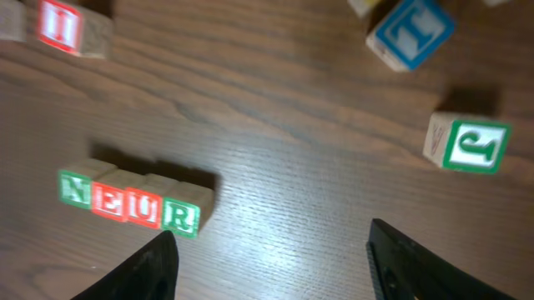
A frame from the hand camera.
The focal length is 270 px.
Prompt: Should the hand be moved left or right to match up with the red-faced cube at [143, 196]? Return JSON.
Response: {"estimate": "left"}

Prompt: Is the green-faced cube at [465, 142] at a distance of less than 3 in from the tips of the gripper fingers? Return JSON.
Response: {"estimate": false}

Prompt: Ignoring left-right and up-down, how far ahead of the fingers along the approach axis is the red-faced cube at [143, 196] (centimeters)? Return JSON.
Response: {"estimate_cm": 10.1}

